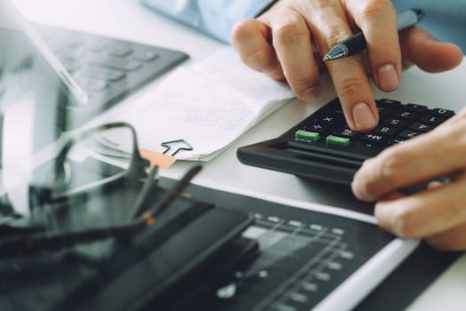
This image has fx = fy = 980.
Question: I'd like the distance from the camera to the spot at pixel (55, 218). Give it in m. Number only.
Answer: 0.556

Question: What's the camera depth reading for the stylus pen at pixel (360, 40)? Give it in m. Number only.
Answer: 0.737

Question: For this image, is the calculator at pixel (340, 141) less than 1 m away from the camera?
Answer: yes

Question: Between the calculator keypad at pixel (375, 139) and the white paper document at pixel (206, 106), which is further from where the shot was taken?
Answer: white paper document

